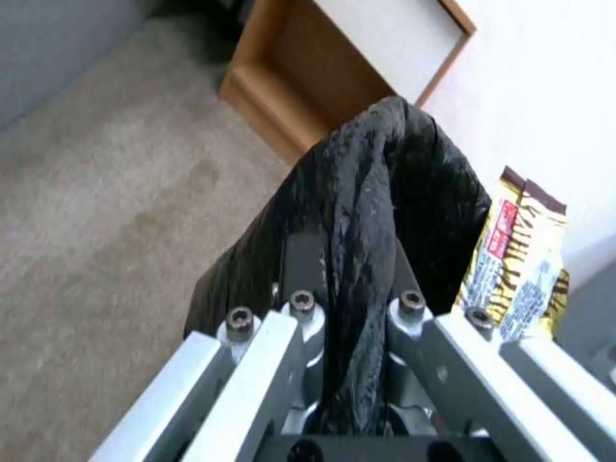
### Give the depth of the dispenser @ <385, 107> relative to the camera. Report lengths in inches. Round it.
No dispenser visible.

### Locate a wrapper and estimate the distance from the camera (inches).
<519, 256>, 9 in

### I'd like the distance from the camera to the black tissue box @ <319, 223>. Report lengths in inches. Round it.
Not found.

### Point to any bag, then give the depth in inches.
<371, 211>, 5 in

